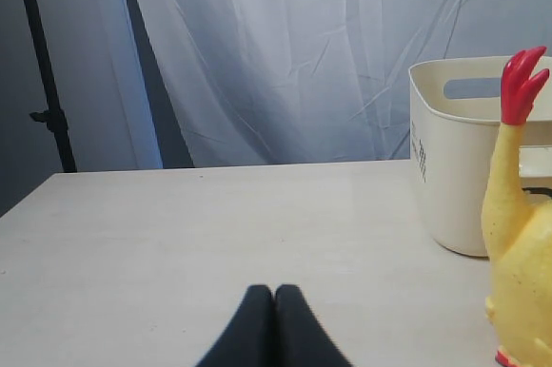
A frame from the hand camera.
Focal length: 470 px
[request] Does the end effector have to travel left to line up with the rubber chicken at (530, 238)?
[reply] No.
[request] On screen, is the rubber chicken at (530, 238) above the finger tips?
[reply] Yes.
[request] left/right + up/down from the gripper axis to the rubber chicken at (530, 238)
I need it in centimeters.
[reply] Right by 15.8 cm, then down by 5.6 cm.
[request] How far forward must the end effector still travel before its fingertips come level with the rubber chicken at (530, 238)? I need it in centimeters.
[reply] Approximately 16.1 cm.
